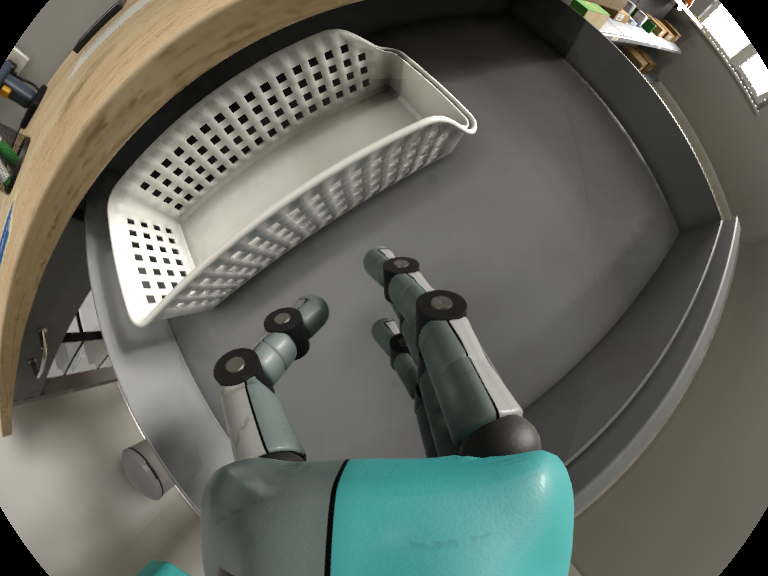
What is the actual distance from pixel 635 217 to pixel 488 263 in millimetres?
227

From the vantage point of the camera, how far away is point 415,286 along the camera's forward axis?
82mm

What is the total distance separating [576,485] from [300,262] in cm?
25.1

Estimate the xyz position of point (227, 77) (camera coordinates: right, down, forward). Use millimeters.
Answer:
(-171, -230, 190)

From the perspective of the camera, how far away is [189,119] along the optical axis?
0.131 meters

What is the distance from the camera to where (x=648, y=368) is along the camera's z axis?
0.397ft

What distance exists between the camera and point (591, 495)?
0.286 feet

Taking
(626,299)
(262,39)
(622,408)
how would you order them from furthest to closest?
(626,299) > (262,39) > (622,408)

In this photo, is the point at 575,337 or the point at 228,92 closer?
the point at 228,92

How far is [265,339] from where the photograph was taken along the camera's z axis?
9.0 cm

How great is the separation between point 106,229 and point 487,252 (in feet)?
1.190

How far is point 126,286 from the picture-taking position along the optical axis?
0.397 feet

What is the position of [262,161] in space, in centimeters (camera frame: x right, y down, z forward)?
(-11.4, -11.9, 21.2)

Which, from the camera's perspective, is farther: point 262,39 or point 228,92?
point 262,39

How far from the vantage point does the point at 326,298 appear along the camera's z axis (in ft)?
0.675

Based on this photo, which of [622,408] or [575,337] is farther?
[575,337]

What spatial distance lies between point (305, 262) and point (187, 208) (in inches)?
5.58

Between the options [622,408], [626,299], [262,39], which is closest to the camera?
[622,408]

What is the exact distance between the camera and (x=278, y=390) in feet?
0.659

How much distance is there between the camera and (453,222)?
0.687 ft

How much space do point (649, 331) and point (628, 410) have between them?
3.53 inches

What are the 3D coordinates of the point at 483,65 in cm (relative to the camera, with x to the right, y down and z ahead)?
(11.8, -26.4, 22.3)

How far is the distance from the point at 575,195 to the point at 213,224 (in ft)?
1.170
